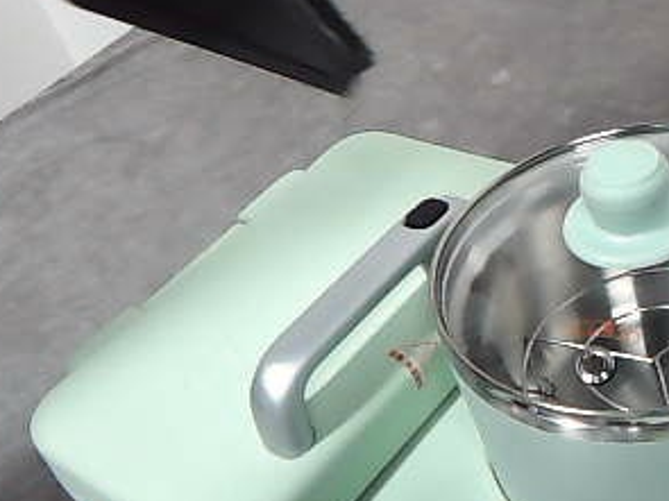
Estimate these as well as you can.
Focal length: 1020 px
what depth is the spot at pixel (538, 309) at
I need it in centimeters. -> 39.7 centimeters
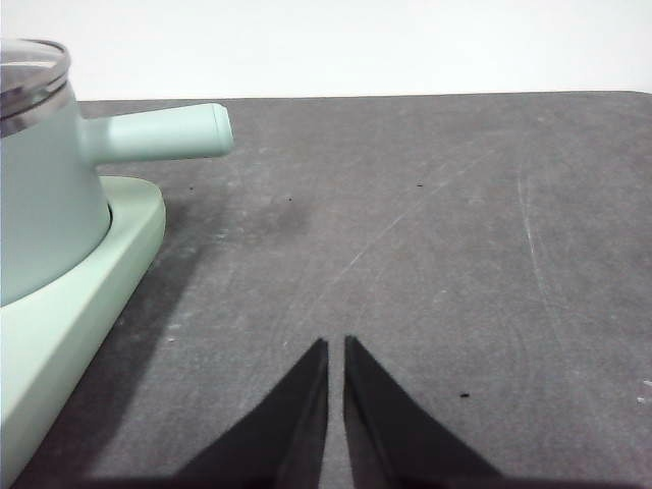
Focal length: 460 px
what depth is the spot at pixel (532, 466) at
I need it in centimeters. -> 21.4 centimeters
